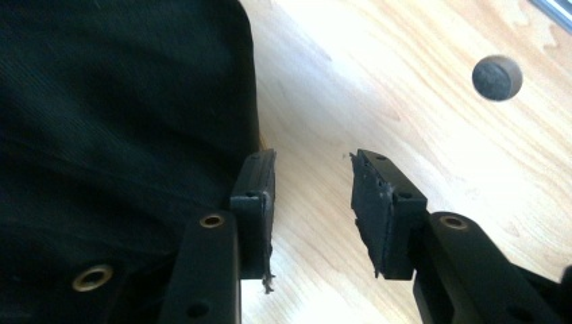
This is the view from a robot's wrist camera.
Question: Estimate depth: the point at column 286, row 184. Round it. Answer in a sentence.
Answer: Looking through the camera, the point at column 286, row 184 is about 31 centimetres away.

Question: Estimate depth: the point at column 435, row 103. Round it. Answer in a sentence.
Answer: Looking through the camera, the point at column 435, row 103 is about 31 centimetres away.

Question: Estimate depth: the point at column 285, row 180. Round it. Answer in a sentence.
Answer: Looking through the camera, the point at column 285, row 180 is about 31 centimetres away.

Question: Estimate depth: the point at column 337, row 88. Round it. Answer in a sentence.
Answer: Looking through the camera, the point at column 337, row 88 is about 32 centimetres away.

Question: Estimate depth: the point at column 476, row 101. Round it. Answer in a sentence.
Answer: Looking through the camera, the point at column 476, row 101 is about 30 centimetres away.

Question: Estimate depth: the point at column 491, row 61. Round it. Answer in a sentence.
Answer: Looking through the camera, the point at column 491, row 61 is about 31 centimetres away.

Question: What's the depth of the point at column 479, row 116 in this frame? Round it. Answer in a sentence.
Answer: From the lens, the point at column 479, row 116 is about 30 centimetres away.

